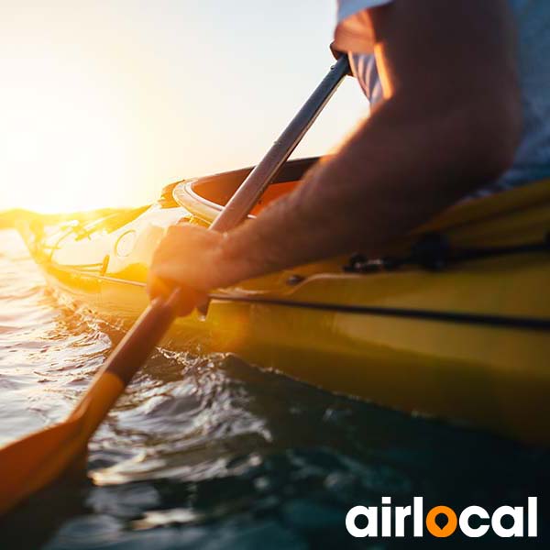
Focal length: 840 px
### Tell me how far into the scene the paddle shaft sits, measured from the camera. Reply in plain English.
By my estimate, the paddle shaft is 114.1 centimeters from the camera.

